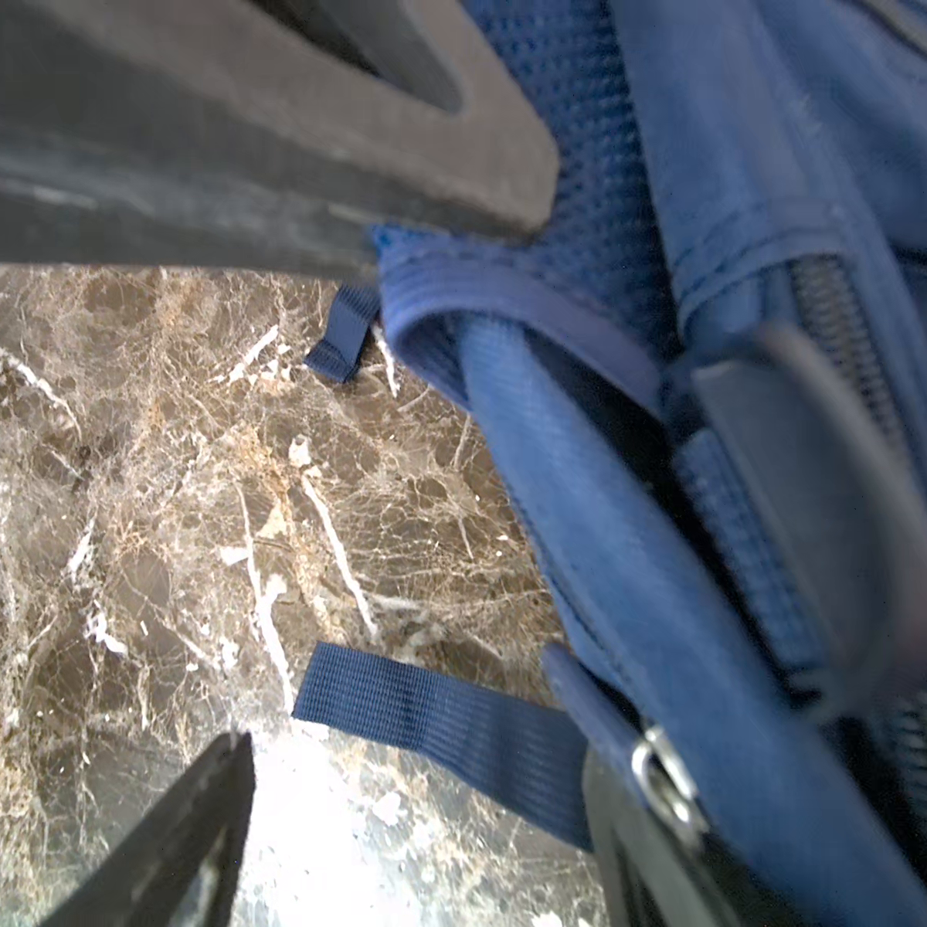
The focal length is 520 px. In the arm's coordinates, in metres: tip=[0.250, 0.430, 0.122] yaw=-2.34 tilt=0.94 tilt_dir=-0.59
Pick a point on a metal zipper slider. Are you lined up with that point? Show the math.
Metal zipper slider: pixel (660, 770)
Going straight down, the gripper lands at: (487, 748)
Gap right in the picture ≈ 0.037 m
Gap up in the picture ≈ 0.000 m
Picture right, in the arm's axes = (cos(yaw), sin(yaw)) = (cos(-2.34), sin(-2.34)) = (-0.696, -0.718)
Picture up, in the arm's axes = (-sin(yaw), cos(yaw)) = (0.718, -0.696)
Move = gap right × picture right + gap up × picture up = 0.037 × (-0.696, -0.718) + 0.000 × (0.718, -0.696) = (-0.026, -0.027) m
New position = tip + move = (0.250, 0.430) + (-0.026, -0.027) = (0.224, 0.403) m
Distance to move = √((-0.026)² + (-0.027)²) = 0.037 m
Lined up (within 0.02 m)? 0.037 ≥ 0.02, so no
